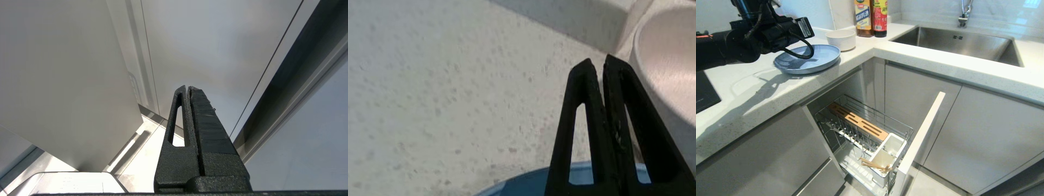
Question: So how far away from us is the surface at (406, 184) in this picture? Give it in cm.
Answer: 18.7

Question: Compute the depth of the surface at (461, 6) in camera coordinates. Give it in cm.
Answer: 29.1

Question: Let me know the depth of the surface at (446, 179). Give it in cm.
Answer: 19.0

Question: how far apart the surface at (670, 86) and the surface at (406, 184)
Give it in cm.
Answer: 17.2

